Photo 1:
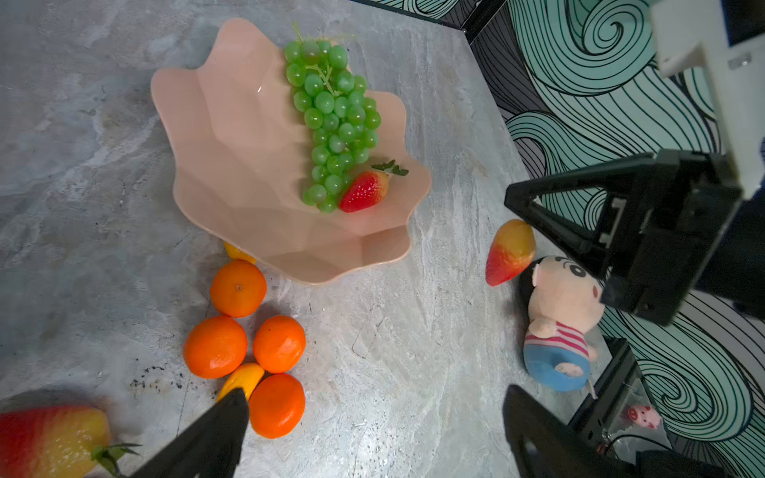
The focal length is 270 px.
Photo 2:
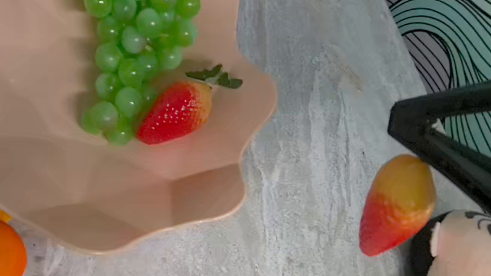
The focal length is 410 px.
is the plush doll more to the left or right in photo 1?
right
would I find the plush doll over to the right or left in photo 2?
right
